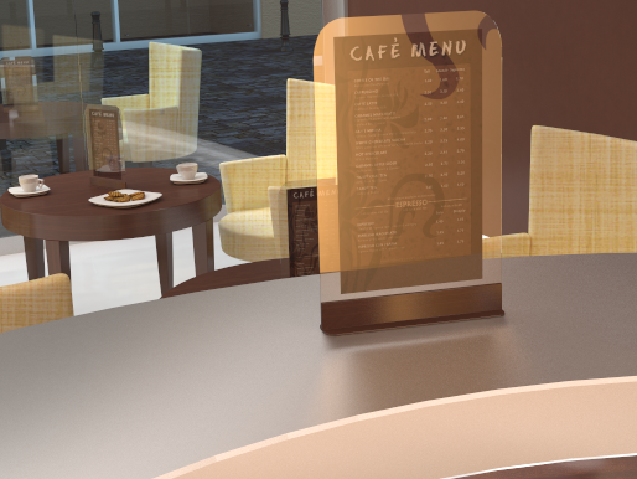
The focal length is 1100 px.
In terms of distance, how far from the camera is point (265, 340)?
4.77ft

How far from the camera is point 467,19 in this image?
56.3 inches

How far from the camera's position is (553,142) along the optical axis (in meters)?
3.48

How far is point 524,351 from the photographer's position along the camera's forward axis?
1.39 meters

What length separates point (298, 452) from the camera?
119 cm

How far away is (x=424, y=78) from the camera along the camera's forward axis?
1434mm

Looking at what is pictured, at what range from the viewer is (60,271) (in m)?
4.01

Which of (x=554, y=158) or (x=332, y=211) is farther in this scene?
(x=554, y=158)

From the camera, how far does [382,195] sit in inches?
57.5

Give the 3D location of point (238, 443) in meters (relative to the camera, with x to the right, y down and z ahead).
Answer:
(-0.08, 0.21, 1.16)

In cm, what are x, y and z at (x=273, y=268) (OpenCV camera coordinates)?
(-13, 8, 324)

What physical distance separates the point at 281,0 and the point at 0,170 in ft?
6.32

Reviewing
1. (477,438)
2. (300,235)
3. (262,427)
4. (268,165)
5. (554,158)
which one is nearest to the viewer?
(262,427)

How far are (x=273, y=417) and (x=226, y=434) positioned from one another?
0.21ft

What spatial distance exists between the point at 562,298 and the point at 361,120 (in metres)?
0.41

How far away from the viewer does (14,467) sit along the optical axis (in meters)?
1.12

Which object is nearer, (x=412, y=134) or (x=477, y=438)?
(x=477, y=438)

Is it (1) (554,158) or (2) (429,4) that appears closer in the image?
(1) (554,158)

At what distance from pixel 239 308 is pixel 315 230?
1.29 m

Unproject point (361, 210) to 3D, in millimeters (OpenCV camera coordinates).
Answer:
(56, -39, 1456)

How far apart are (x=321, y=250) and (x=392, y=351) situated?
163mm

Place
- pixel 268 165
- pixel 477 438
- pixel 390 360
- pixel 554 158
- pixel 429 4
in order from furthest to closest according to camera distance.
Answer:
1. pixel 429 4
2. pixel 268 165
3. pixel 554 158
4. pixel 390 360
5. pixel 477 438

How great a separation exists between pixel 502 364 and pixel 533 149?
224 centimetres
